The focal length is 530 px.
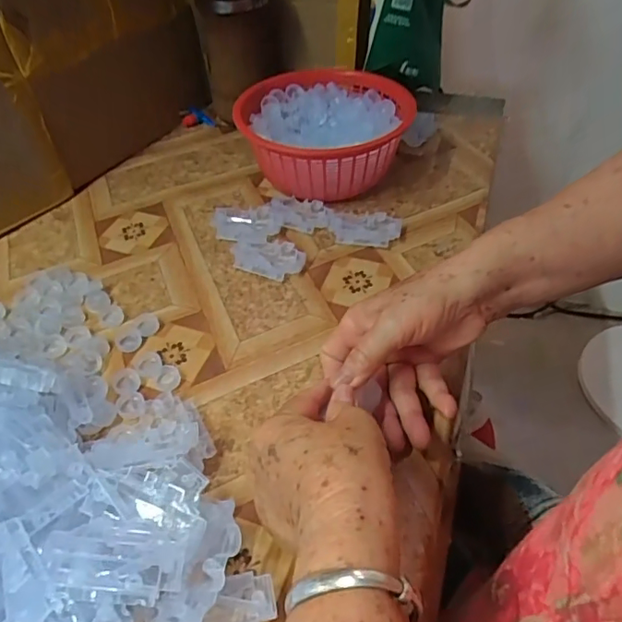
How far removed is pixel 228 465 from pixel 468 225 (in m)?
0.332

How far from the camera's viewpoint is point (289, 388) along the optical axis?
40.5cm

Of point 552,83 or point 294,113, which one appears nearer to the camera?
point 294,113

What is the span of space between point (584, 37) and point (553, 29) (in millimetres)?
103

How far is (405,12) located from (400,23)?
1.7cm

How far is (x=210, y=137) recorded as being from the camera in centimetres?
71.1

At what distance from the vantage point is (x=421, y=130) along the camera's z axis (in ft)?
2.102

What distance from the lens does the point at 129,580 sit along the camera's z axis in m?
0.258

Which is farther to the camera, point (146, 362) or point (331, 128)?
point (331, 128)

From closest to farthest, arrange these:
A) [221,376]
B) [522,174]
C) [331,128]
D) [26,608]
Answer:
[26,608] < [221,376] < [331,128] < [522,174]

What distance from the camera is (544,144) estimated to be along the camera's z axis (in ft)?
3.887

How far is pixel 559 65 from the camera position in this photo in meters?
1.072

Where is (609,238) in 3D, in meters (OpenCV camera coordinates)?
(0.190, -0.046, 0.340)

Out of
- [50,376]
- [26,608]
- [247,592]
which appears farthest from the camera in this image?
[50,376]

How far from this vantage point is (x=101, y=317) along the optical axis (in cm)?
46.4

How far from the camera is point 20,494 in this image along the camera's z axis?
29.7 cm

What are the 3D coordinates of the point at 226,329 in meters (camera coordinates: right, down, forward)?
(-0.071, 0.016, 0.450)

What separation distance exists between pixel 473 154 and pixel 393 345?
0.380m

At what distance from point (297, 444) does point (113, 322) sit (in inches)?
10.17

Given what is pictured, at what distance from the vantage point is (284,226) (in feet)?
1.777

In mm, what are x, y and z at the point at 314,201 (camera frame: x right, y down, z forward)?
(3, -114, 554)

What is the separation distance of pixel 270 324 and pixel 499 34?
78.0 cm

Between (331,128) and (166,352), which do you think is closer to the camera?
(166,352)
